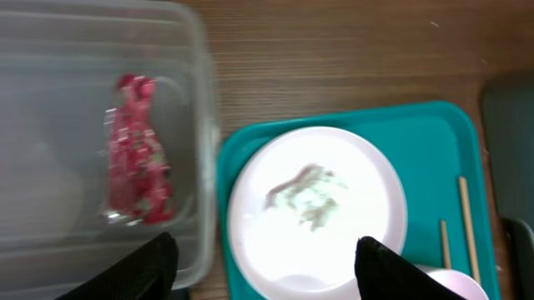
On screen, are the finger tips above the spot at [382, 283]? Yes.
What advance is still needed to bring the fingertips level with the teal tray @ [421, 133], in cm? Roughly 22.6 cm.
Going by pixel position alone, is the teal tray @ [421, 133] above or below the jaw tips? In the image, the teal tray @ [421, 133] is above the jaw tips.
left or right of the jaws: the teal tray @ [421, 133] I'm going with right.
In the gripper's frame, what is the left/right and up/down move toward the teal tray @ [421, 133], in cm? The gripper should go 18.3 cm to the right and 5.0 cm down.
